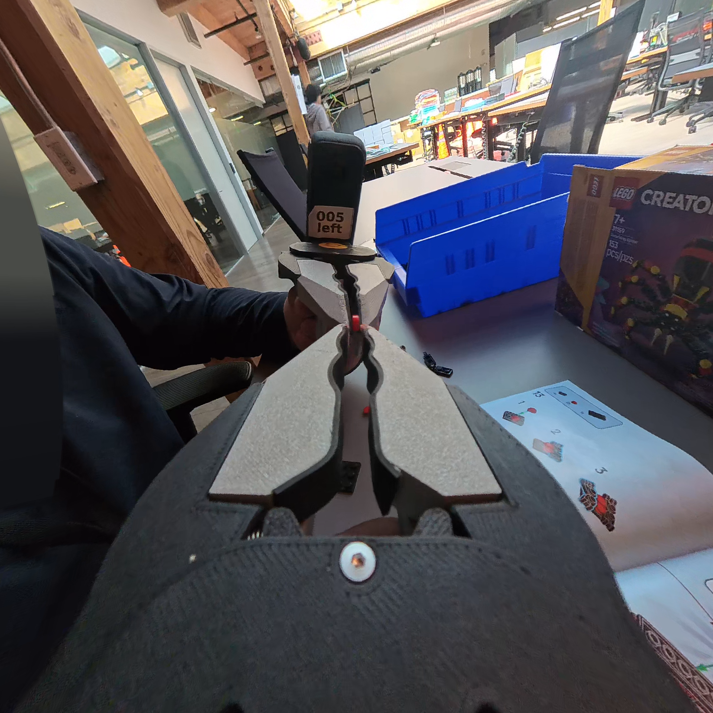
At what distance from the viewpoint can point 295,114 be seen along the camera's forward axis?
439.0 cm

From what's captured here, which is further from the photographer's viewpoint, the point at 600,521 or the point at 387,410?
the point at 600,521

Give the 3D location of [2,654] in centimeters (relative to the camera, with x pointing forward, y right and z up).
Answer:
(17.6, -20.9, -17.6)

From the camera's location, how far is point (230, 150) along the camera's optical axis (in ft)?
16.218

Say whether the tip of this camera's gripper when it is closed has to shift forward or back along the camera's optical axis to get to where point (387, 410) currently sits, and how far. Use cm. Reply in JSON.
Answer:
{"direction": "back", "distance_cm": 6.6}

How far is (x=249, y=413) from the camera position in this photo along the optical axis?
0.276 ft

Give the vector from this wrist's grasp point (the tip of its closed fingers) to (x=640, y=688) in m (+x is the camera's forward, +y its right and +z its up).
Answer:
(-0.113, 0.038, -0.058)

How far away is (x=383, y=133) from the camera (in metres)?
3.242

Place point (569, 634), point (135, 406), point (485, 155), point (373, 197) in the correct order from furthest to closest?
point (485, 155)
point (373, 197)
point (135, 406)
point (569, 634)

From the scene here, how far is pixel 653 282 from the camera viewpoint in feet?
0.680

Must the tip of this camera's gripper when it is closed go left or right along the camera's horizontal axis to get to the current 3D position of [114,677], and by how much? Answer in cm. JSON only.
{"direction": "left", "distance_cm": 3.1}

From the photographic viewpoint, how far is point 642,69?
389.5 centimetres

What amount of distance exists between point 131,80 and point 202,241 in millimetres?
4029

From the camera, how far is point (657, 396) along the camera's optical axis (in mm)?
220

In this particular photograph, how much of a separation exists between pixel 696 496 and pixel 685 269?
0.437ft

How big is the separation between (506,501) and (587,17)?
318.35 inches

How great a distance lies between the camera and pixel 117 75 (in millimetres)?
3216

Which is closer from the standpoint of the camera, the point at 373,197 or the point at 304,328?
the point at 304,328

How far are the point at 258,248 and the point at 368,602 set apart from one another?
5.103 meters

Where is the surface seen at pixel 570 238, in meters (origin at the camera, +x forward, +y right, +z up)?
(0.273, 0.196, 0.108)

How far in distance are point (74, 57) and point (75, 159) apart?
21.5 cm

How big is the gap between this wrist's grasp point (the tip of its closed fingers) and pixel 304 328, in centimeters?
13.6

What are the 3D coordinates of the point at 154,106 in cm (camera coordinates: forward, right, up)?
(353.6, -239.0, 296.1)

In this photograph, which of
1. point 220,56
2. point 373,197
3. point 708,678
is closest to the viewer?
point 708,678

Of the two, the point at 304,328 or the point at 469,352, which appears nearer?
the point at 304,328

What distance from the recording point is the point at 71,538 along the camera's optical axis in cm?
22.5

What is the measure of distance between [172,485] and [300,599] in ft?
0.127
